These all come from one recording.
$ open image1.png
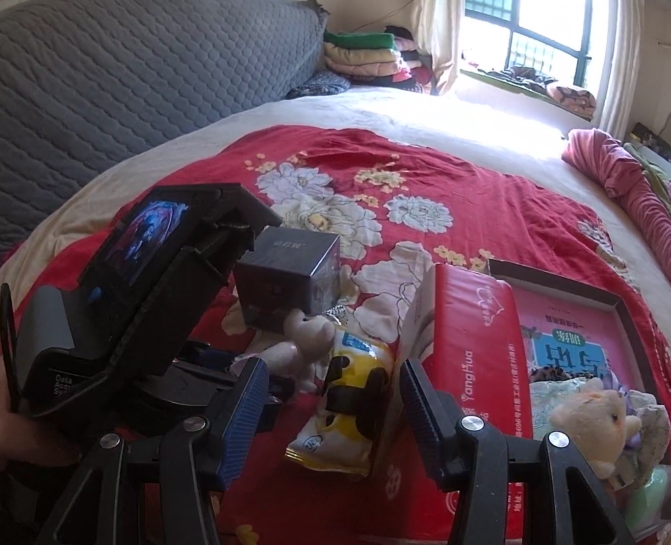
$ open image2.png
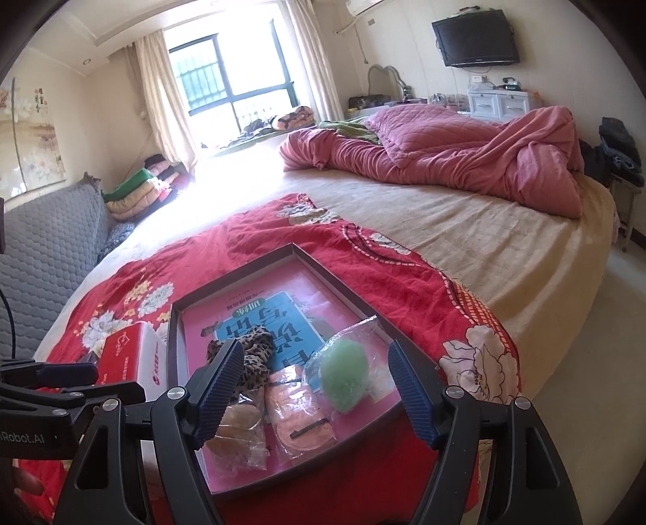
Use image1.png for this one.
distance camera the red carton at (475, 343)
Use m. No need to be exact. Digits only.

0.16

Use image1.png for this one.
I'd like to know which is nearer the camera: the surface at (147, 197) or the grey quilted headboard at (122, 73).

surface at (147, 197)

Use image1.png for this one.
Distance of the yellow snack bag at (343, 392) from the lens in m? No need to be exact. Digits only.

0.17

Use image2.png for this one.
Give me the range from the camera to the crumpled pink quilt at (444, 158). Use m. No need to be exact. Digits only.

0.51

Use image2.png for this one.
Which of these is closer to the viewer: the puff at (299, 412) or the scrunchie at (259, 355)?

puff

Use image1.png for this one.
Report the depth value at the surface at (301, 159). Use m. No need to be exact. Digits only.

0.56

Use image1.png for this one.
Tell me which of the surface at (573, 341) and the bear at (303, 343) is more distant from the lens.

surface at (573, 341)

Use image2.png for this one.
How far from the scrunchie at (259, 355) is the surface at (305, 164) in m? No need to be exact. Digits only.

1.00

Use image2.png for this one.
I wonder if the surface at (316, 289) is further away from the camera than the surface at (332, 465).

yes

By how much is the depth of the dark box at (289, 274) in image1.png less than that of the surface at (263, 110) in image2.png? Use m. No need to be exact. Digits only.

2.79

